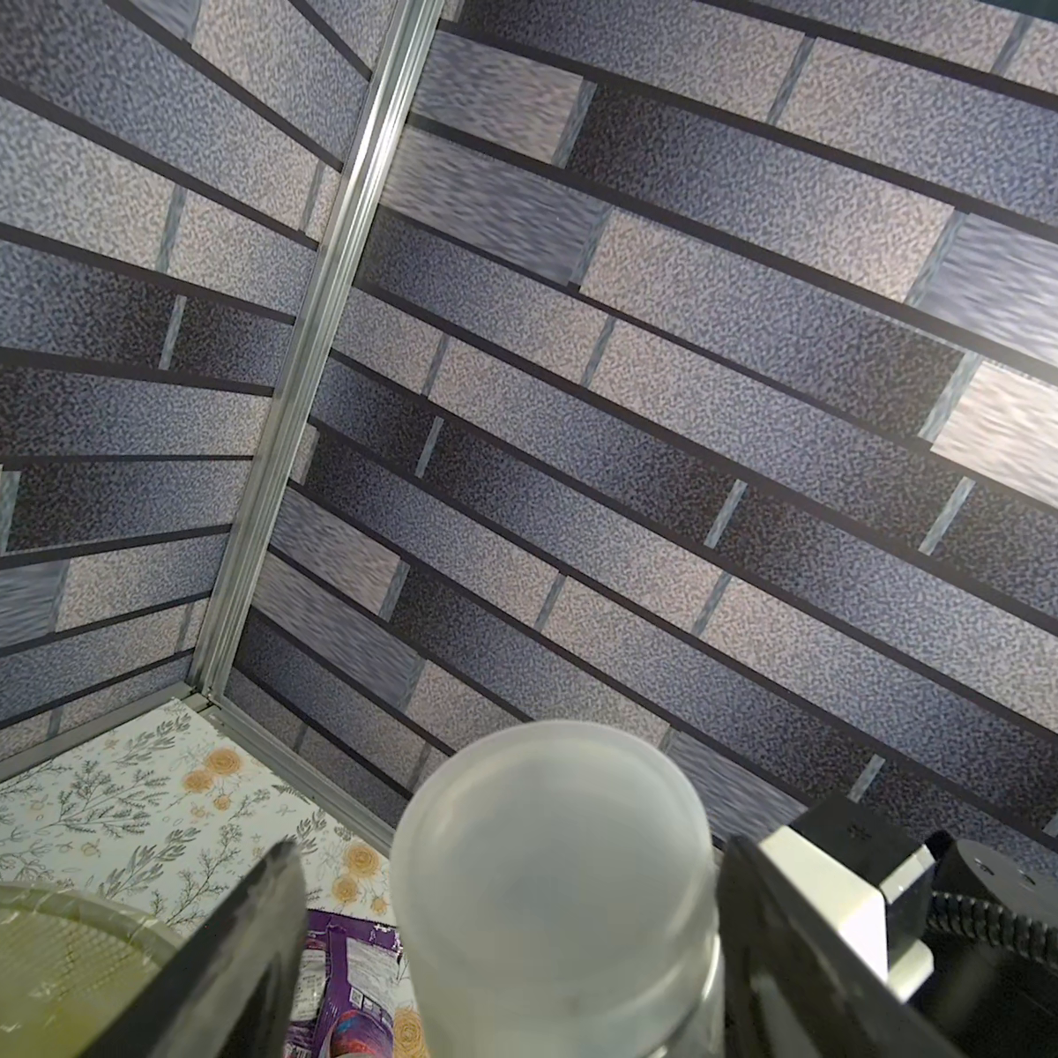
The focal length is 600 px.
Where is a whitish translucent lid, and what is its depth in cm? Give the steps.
Location: (550, 865)
Edge pixels: (393, 889), (712, 889)
Apparent size = 712 - 393 = 319 px
Actual size ~ 4.9 cm
Distance from the camera = focal length * actual size / apparent size = 600 * 4.9 / 319 = 9.2 cm
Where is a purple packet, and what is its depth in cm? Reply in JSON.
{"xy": [356, 1016], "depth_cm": 47.3}
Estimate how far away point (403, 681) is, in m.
0.746
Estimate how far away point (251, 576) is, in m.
0.797
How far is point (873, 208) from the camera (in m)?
0.525
